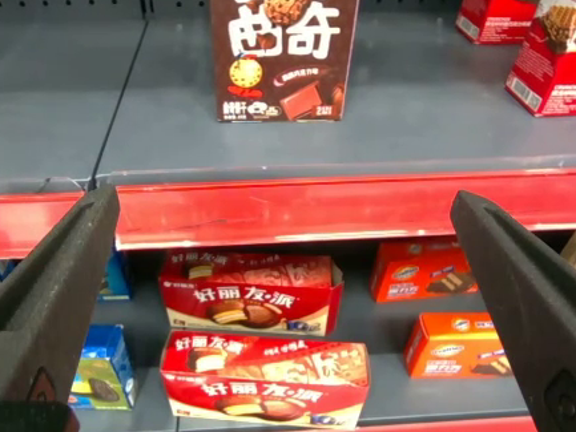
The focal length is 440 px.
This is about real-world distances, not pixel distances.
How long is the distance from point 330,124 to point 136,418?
481 millimetres

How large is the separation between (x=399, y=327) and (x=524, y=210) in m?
0.423

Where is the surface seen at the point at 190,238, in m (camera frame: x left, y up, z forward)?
(0.064, -0.015, 0.280)

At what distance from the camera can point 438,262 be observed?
68.0 cm

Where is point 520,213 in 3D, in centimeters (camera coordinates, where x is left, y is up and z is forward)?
(-15.3, 0.2, 30.0)

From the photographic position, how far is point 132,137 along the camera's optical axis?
301mm

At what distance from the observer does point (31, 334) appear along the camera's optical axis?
0.072 meters

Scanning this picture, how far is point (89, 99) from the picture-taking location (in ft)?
1.123

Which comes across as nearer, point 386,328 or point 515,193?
point 515,193

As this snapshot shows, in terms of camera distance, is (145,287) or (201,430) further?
(145,287)

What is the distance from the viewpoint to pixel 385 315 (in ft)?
2.295

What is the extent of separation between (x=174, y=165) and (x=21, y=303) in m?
0.205

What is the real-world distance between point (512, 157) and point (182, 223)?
0.715 feet

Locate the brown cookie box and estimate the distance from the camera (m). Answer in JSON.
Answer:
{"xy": [284, 41], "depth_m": 0.282}

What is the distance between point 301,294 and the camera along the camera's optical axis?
60.8 centimetres

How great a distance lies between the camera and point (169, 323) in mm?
666

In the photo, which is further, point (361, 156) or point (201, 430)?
point (201, 430)

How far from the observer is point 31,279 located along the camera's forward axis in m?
0.083
